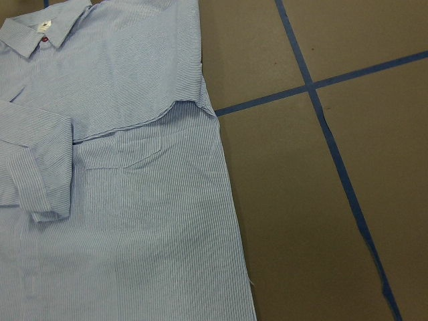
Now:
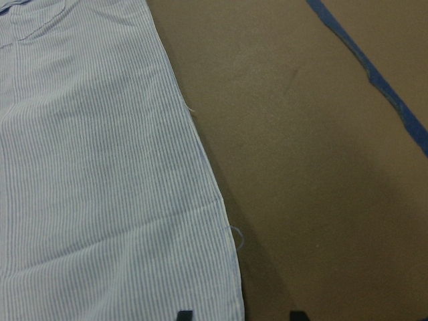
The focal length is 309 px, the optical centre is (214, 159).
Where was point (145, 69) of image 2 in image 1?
[221, 230]
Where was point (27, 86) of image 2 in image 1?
[131, 217]
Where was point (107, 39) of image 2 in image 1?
[194, 192]
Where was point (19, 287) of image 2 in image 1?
out of view
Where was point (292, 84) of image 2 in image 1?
[326, 282]
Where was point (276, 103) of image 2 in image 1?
[313, 294]
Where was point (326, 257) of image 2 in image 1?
out of view
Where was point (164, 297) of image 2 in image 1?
out of view
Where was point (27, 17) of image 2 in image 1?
[130, 146]
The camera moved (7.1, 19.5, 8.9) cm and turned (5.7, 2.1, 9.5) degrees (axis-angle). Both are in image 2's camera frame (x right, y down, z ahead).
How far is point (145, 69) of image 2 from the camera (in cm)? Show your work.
In image 1: (221, 230)
Lens distortion: small
Corrected for the turn = (221, 230) rotated by (-5.7, -2.1, -9.5) degrees = (224, 262)
Disparity in y = 262 - 69 = 193 px
Pixels from centre = 262 - 159 = 103 px
Depth = (focal length × move down - pixels from centre × move ahead) / disparity = (309 × 19.5 - 103 × 8.9) / 193 = (6025.5 - 916.7) / 193 = 5108.8 / 193 = 26.5 cm
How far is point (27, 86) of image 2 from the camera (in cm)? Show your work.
In image 1: (131, 217)
Lens distortion: small
Corrected for the turn = (131, 217) rotated by (-5.7, -2.1, -9.5) degrees = (130, 265)
Disparity in y = 265 - 86 = 179 px
Pixels from centre = 265 - 159 = 106 px
Depth = (focal length × move down - pixels from centre × move ahead) / disparity = (309 × 19.5 - 106 × 8.9) / 179 = (6025.5 - 943.4) / 179 = 5082.1 / 179 = 28.4 cm
